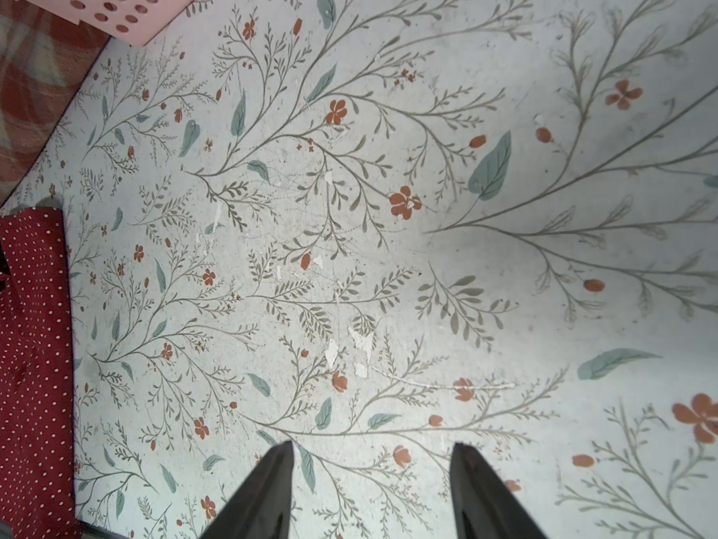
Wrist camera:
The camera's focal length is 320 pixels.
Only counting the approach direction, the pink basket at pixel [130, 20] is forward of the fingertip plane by 27 centimetres.
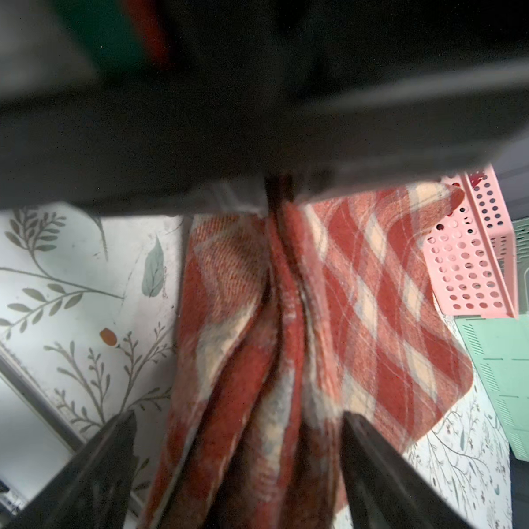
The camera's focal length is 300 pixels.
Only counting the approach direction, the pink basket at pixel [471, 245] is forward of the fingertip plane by 30 centimetres.
